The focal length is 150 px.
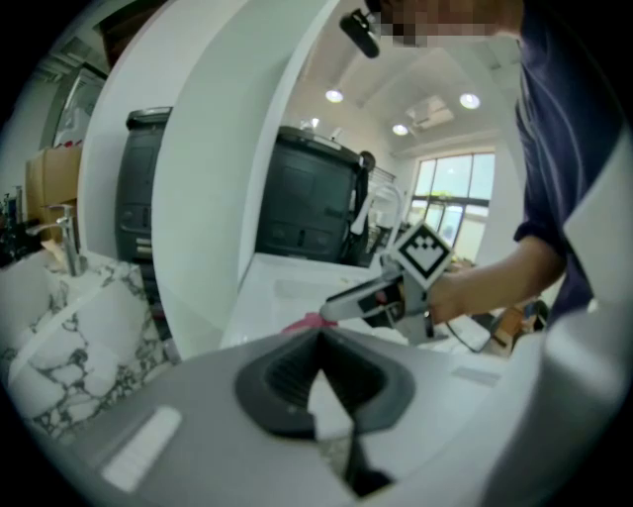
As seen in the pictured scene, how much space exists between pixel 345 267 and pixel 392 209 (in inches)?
269.85

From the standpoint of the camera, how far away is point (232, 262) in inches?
11.27

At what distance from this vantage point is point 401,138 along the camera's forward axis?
531.6 cm

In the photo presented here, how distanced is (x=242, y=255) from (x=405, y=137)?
26.690 feet

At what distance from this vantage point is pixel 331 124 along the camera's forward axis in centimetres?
471.4

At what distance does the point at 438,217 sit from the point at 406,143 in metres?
3.613

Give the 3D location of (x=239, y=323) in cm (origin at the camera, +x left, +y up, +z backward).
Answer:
(12.9, -11.4, -21.6)

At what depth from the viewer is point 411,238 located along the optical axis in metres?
0.166

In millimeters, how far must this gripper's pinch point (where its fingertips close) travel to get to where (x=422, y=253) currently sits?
138

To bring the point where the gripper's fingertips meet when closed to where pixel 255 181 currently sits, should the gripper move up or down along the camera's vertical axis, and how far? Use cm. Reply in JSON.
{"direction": "up", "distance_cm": 21.4}

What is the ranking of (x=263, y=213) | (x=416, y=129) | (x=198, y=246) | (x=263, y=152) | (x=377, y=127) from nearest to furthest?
1. (x=198, y=246)
2. (x=263, y=152)
3. (x=263, y=213)
4. (x=416, y=129)
5. (x=377, y=127)

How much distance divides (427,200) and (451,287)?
6.642m

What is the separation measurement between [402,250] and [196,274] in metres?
0.387

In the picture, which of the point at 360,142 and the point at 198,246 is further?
the point at 360,142

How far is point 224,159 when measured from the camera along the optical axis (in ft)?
0.720

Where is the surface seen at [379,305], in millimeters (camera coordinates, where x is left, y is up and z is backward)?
(-84, -70, -189)

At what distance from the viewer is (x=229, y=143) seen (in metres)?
0.211

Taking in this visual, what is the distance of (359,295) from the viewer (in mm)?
194

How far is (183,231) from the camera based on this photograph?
0.239m

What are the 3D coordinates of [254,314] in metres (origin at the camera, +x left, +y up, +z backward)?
(0.117, -0.111, -0.252)

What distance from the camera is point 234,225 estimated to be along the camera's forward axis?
0.264 meters

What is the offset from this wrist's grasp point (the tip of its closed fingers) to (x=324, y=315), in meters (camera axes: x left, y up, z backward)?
(-0.002, -0.038, -0.102)

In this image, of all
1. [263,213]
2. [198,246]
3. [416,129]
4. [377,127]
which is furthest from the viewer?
[377,127]

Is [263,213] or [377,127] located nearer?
[263,213]

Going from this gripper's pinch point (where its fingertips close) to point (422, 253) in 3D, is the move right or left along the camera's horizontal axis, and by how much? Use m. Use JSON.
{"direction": "right", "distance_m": 0.118}

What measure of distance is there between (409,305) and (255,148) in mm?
350
